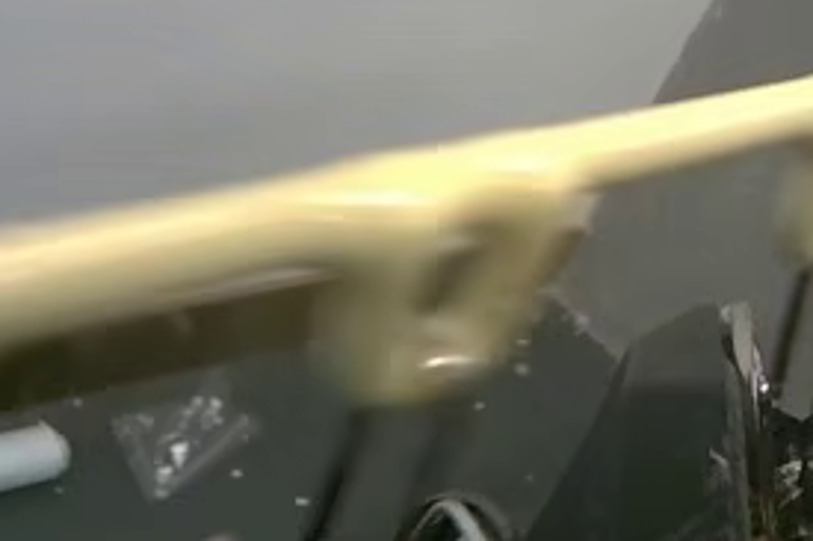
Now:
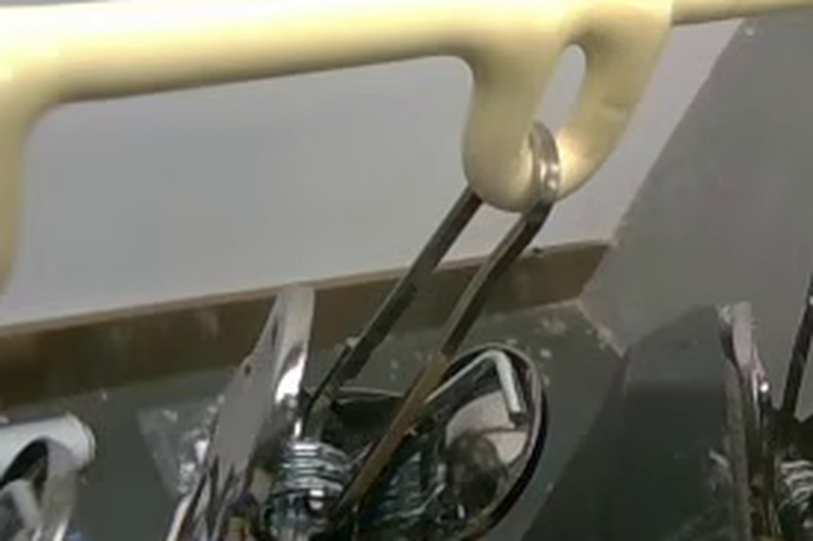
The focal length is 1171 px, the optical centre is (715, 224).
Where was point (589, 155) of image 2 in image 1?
moved
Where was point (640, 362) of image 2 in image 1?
on the gripper
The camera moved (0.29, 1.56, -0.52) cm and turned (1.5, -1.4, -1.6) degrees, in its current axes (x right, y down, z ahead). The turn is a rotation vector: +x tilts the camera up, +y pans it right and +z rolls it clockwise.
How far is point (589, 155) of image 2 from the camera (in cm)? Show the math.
Match in image 1: it moved, so can't triangulate
Estimated depth: about 9.5 cm
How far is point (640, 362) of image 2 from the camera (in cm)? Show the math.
Match in image 1: it moves with the camera, so can't triangulate
Estimated depth: about 8.7 cm
